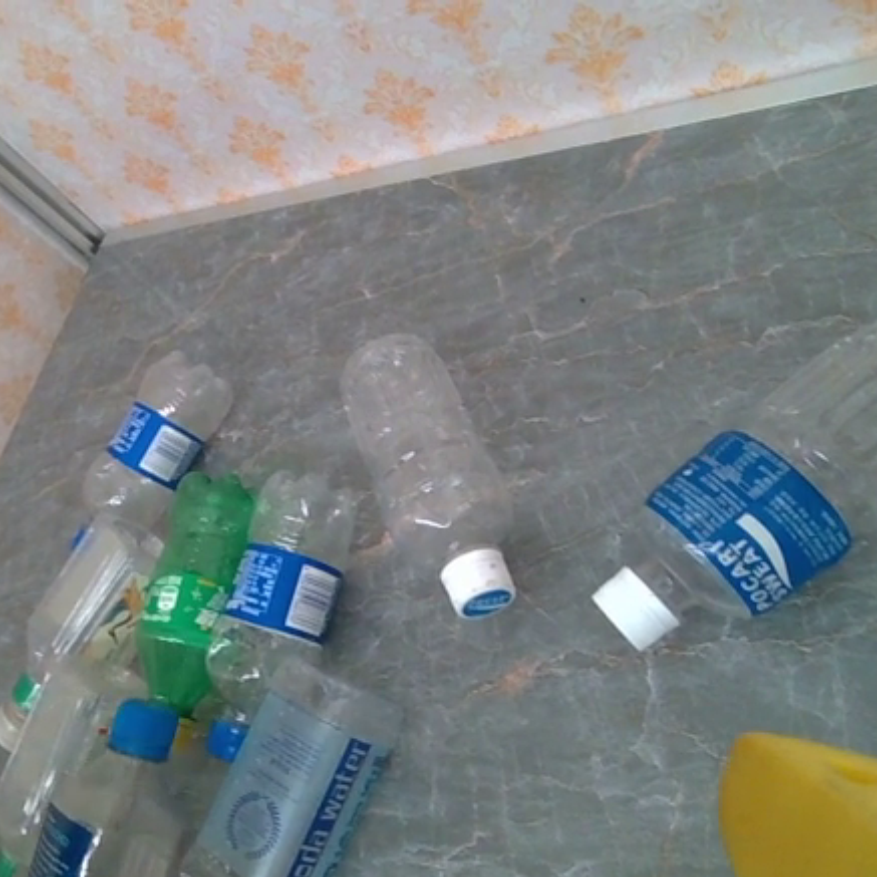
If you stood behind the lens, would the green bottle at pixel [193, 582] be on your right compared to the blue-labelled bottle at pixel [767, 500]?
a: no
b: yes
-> a
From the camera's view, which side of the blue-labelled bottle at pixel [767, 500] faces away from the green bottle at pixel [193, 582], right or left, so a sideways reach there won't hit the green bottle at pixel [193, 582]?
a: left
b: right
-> b
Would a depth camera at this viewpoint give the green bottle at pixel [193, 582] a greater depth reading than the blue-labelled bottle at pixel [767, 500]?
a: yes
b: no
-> a
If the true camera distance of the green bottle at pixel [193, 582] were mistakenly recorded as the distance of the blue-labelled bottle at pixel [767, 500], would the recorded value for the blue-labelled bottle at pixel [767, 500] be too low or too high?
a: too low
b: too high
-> b
